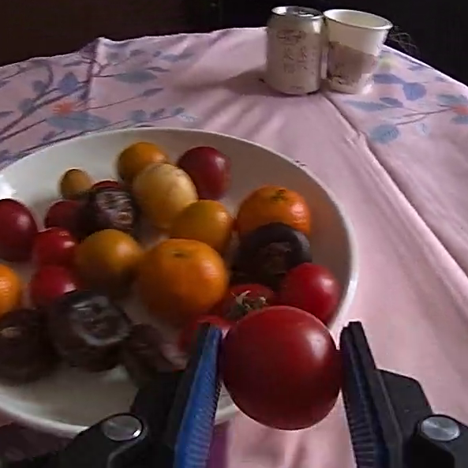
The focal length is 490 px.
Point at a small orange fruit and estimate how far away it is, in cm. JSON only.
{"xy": [182, 277], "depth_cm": 23.5}
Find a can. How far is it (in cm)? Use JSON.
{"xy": [292, 70], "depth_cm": 50.9}
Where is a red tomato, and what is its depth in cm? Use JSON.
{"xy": [278, 359], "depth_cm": 11.0}
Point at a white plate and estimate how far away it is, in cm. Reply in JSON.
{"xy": [69, 402], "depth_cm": 20.3}
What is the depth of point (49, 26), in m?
1.03
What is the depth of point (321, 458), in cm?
20.6
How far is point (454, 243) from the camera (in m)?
0.34
